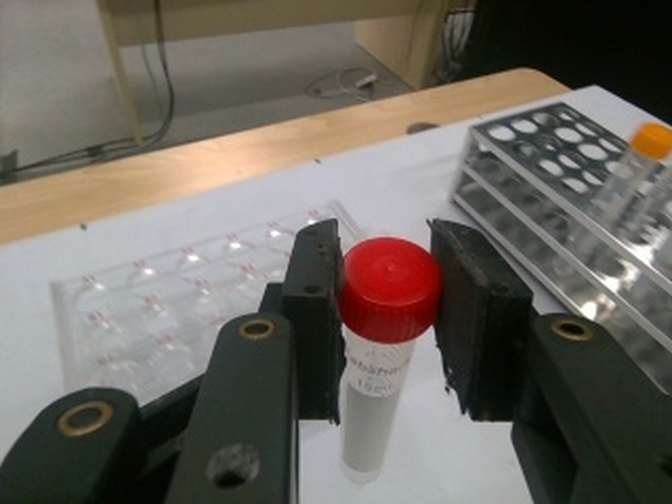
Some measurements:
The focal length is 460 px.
Estimate the camera's range to the spot at pixel column 465, row 471. Round it.
0.24m
Estimate the camera's range to the spot at pixel column 580, row 49. Round it.
1.17m
Estimate the camera's range to the spot at pixel column 473, row 246. Round it.
0.09m
Estimate the camera's range to the spot at pixel column 267, row 213. Round it.
0.37m
Estimate the camera's range to the spot at pixel column 148, row 286. Round it.
0.22m
Estimate the camera's range to the spot at pixel column 179, row 345. Round it.
0.20m
